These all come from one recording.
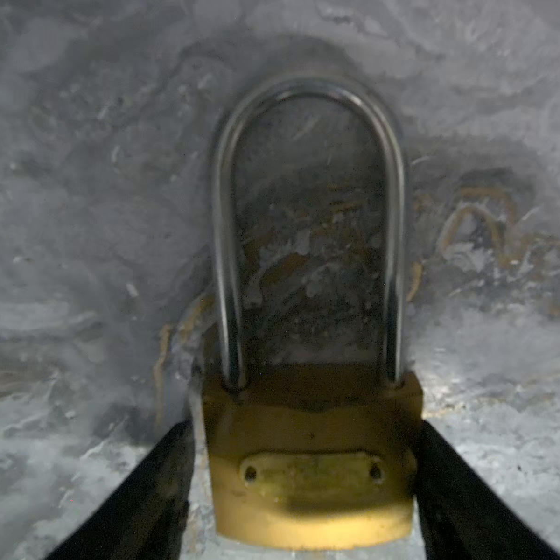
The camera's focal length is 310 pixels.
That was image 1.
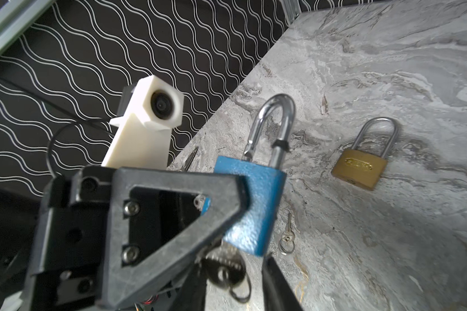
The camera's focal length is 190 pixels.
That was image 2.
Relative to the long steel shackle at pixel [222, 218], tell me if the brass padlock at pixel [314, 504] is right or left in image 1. right
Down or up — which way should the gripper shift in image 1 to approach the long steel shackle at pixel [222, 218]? up
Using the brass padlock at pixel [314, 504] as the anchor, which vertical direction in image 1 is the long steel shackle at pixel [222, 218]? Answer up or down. up
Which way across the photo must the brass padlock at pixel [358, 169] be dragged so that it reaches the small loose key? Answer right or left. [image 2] left
